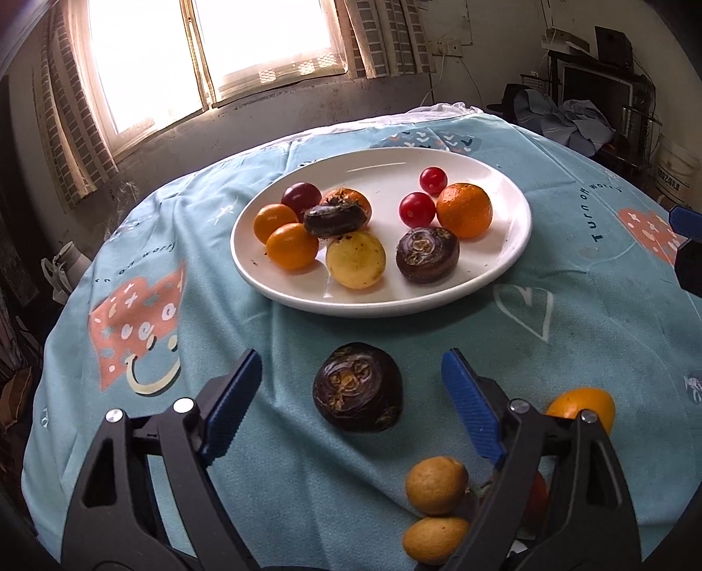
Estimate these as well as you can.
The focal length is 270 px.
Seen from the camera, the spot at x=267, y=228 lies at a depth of 0.210m.
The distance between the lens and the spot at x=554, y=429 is 0.057m.
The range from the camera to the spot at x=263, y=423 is 0.122m.
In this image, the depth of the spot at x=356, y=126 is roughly 0.521m.
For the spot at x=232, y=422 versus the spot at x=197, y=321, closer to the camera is the spot at x=232, y=422.
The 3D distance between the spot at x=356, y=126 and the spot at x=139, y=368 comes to 0.572m.
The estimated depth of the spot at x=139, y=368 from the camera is 0.155m.
